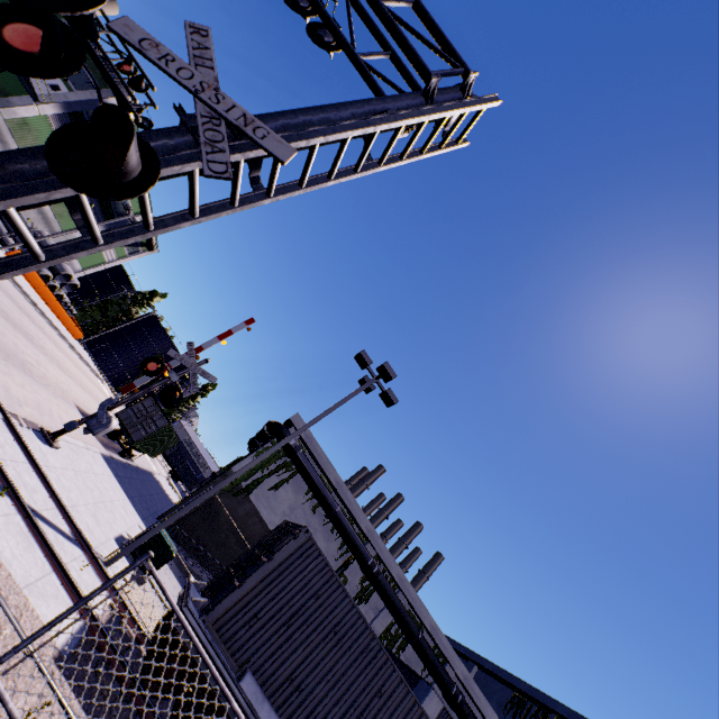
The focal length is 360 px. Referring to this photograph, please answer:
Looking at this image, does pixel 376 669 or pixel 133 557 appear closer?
pixel 376 669

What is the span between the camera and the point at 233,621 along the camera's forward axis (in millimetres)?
7375

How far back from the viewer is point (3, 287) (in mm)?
21422

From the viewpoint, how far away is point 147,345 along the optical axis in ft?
217

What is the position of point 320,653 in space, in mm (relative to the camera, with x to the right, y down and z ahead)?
(-842, 6381, 7809)

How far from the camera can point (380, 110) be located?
4832 mm

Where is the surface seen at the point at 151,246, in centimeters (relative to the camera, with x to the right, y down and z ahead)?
(-2893, -1567, 4991)

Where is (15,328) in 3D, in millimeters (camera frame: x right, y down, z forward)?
(-16747, -1503, 17484)

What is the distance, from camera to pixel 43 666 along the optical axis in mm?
4613

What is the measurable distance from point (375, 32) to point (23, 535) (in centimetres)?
1085

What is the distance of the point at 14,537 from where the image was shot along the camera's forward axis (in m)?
6.05

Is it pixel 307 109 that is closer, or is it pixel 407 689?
pixel 307 109

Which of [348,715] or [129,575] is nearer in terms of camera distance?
[348,715]

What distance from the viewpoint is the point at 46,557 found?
21.9ft

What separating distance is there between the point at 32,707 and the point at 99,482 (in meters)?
11.4

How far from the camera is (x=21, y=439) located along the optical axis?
862 centimetres

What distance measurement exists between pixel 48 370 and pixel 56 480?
13207 millimetres

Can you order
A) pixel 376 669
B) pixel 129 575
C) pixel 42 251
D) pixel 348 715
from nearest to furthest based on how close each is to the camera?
pixel 42 251, pixel 348 715, pixel 376 669, pixel 129 575

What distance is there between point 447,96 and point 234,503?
2478 centimetres

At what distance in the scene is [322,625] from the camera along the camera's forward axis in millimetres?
7969

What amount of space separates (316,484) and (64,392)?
51.3 feet

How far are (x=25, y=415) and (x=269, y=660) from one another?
34.5ft

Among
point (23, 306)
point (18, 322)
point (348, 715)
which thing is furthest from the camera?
point (23, 306)
